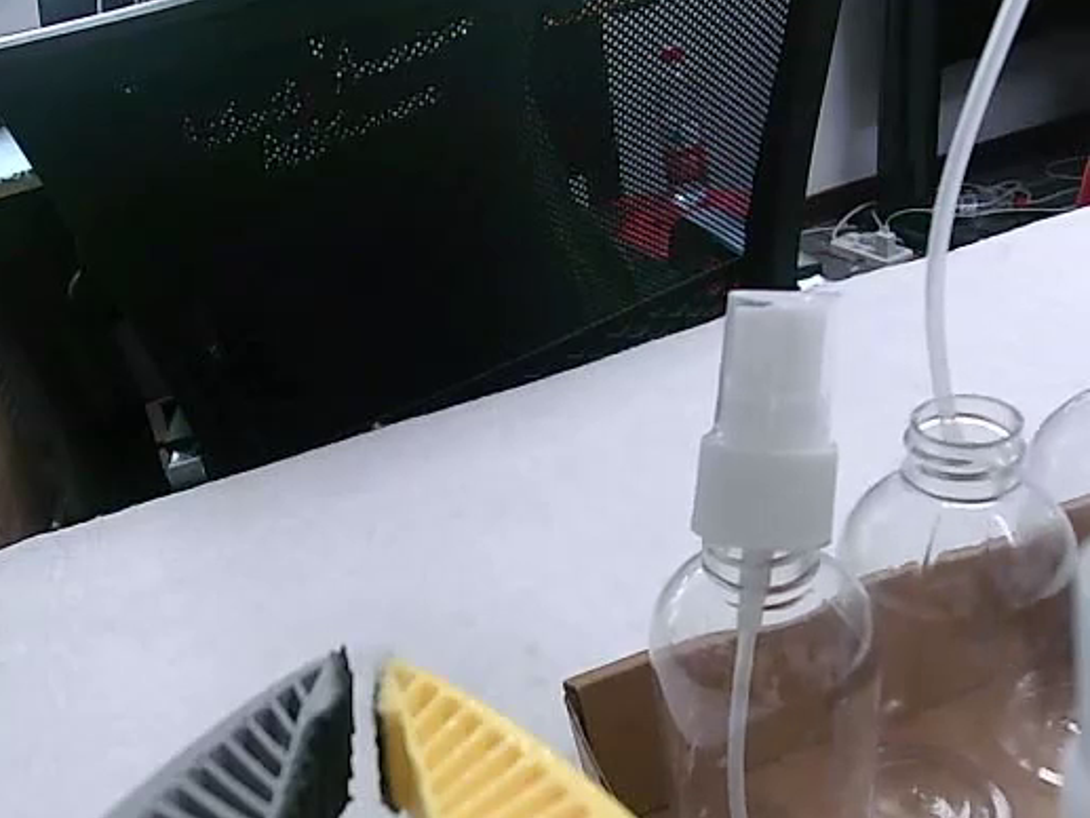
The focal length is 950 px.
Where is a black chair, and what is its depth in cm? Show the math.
Pixel: (376, 226)
Edge pixels: (81, 263), (791, 80)
Apparent size = √((791 − 81)² + (263 − 80)²) = 733 px
True size ≈ 45.2 cm
Distance from the camera = focal length × true size / apparent size = 950 × 45.2 / 733 = 58.6 cm
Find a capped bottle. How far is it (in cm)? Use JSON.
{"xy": [764, 627], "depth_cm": 17.6}
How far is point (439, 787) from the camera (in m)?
0.111
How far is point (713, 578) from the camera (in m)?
0.176
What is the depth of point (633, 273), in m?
0.668
